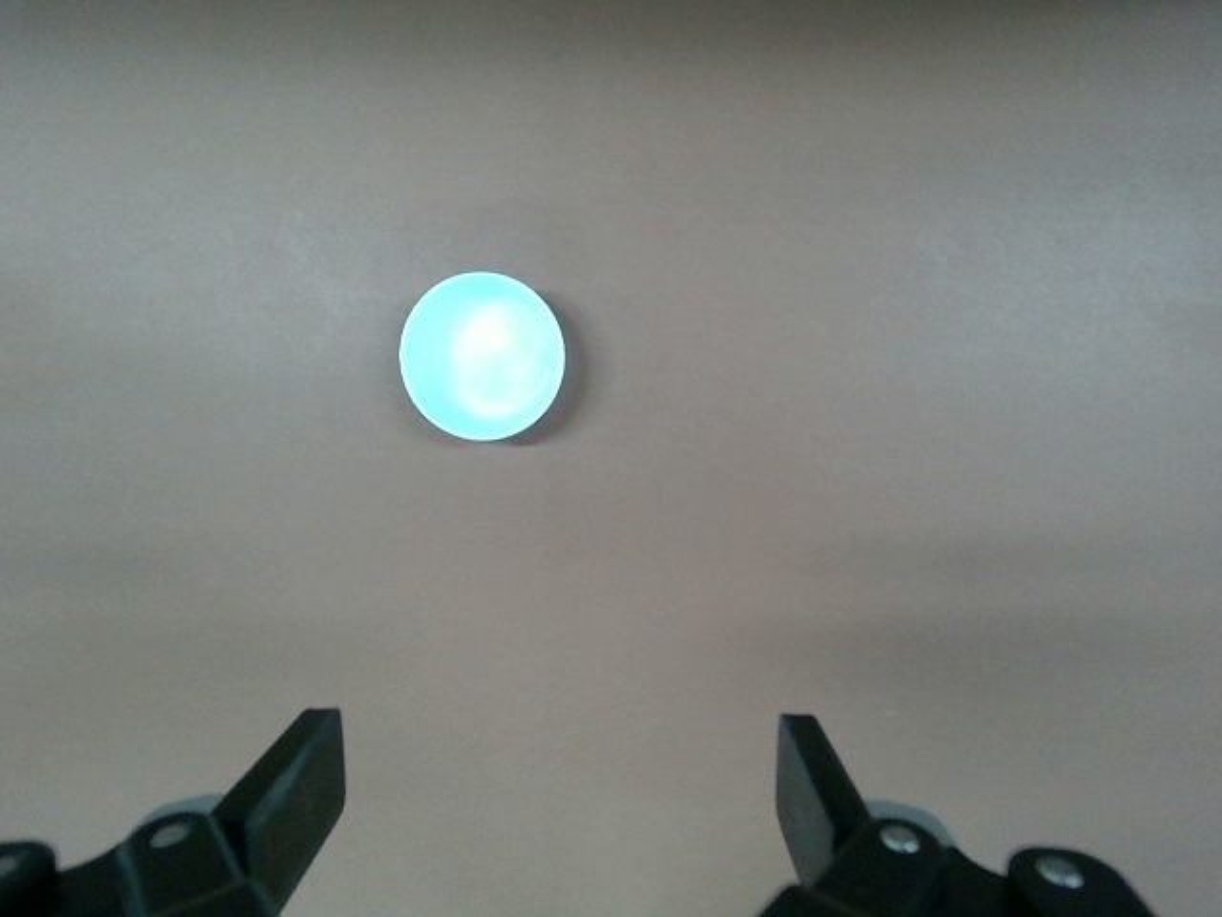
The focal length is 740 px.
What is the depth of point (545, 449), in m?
0.578
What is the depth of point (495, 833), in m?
0.617
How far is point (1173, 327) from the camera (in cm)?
54.5
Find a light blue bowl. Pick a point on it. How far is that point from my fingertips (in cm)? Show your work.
Where the fingertips would meet: pixel (567, 730), depth ≈ 16.4 cm
Light blue bowl: pixel (482, 348), depth ≈ 56.2 cm
Forward = object depth − fingertip depth = 56.2 − 16.4 = 39.8 cm
Right of the fingertips ≈ -9.1 cm
Down from the fingertips ≈ -14.5 cm
Straight-line distance = √(forward² + right² + down²) = √(39.8² + (-9.1)² + (-14.5)²) = 43.3 cm
